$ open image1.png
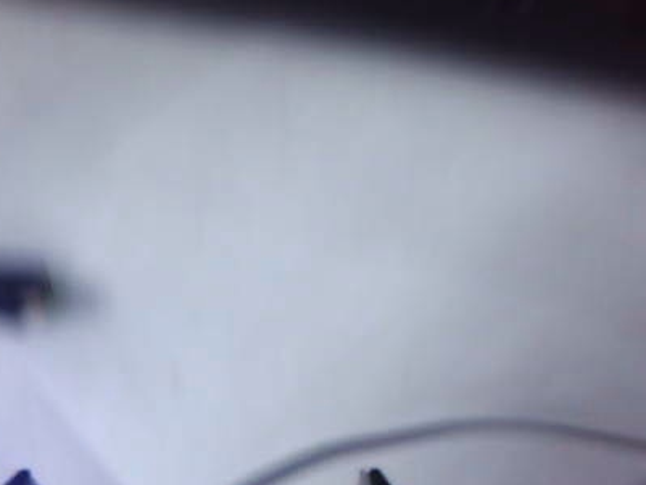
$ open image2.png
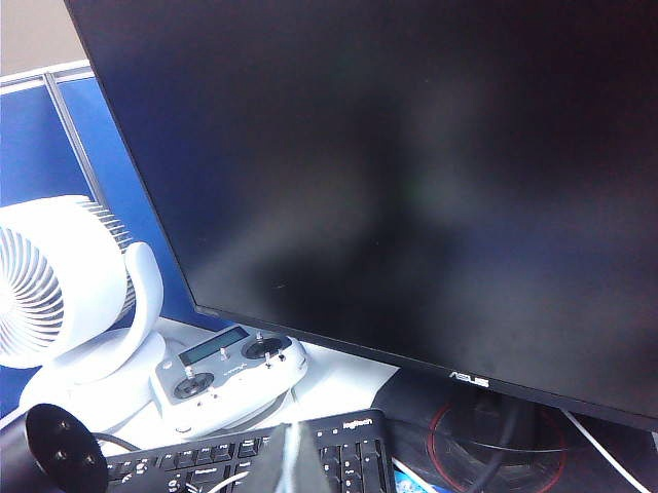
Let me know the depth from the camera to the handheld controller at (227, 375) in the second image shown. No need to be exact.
537 millimetres

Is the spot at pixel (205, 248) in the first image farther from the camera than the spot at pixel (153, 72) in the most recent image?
no

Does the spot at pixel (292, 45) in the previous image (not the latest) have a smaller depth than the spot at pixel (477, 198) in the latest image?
yes

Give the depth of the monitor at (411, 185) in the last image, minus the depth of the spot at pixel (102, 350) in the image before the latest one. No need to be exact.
49 millimetres

